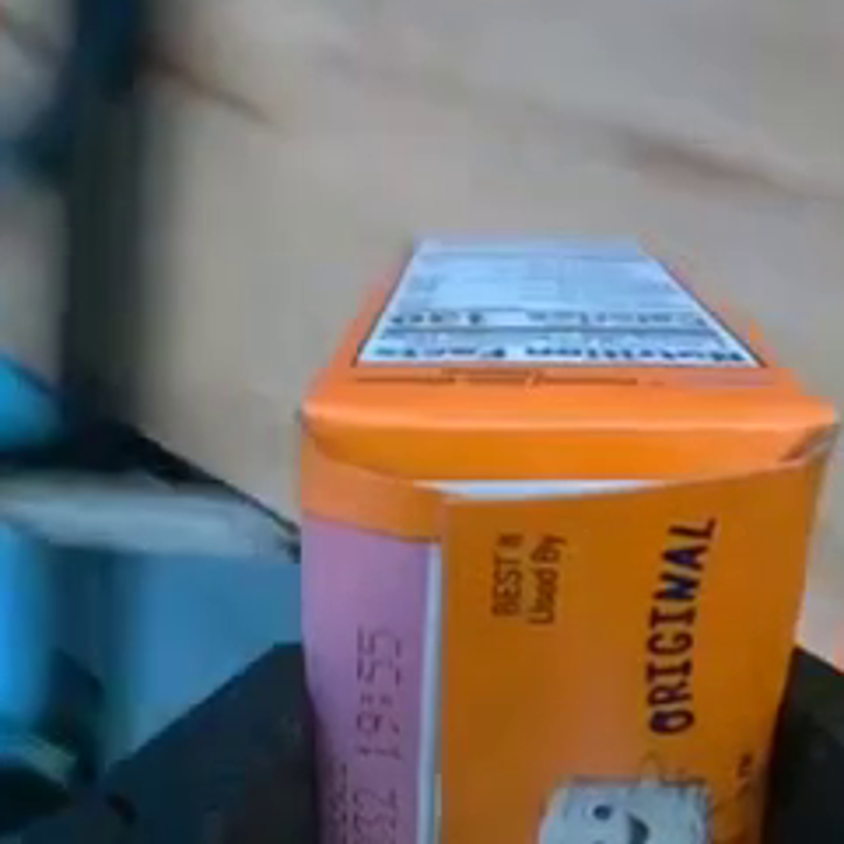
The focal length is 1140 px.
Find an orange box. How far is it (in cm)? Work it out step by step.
Position in the image: (562, 723)
Endpoints: (305, 675), (781, 685)
Size in the image = sqrt((781 - 305)^2 + (685 - 675)^2) = 476 px
True size: about 3.7 cm
Distance = focal length * true size / size in the image = 1140 * 3.7 / 476 = 8.9 cm
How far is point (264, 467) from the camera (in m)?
0.567
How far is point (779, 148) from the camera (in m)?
0.372
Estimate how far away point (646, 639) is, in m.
0.085
